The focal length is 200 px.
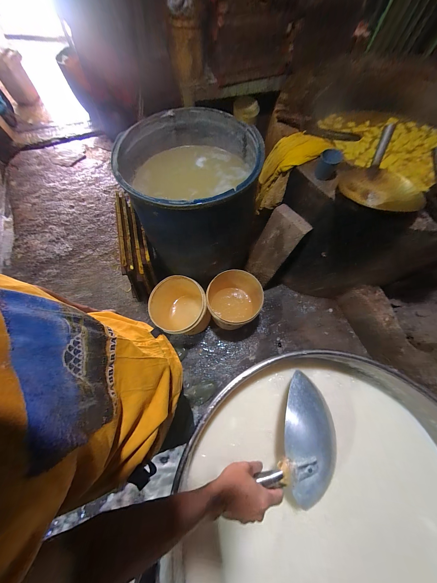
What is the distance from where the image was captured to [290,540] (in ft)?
1.674

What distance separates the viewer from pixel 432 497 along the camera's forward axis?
55.2 cm

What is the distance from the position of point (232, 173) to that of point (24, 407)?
1.072 metres

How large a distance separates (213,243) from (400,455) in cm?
101.1

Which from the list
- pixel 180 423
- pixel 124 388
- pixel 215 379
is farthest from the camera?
pixel 215 379

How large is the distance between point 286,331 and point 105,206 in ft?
5.852

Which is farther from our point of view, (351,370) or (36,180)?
(36,180)

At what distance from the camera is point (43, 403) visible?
0.189m

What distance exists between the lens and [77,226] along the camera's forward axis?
1.664m

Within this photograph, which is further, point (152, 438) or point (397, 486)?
point (397, 486)

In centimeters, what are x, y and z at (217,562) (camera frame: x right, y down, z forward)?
(-0.3, 63.9, 47.2)

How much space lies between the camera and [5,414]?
0.523 feet

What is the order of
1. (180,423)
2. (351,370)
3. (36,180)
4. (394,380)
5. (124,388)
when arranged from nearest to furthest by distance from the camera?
1. (124,388)
2. (394,380)
3. (351,370)
4. (180,423)
5. (36,180)

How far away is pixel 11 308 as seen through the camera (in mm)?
207

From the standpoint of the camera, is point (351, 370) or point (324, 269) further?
point (324, 269)

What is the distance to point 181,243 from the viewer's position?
1.032 metres

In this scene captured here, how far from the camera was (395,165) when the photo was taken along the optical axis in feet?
3.475

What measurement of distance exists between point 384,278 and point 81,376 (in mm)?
1426

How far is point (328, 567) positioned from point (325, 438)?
371mm

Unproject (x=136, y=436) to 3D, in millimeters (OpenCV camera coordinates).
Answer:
(-140, 246, 338)

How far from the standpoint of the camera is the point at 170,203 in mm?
681

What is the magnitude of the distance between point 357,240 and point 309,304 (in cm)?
66.3

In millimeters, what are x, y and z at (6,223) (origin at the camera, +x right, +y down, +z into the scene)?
(-1859, -594, 1754)
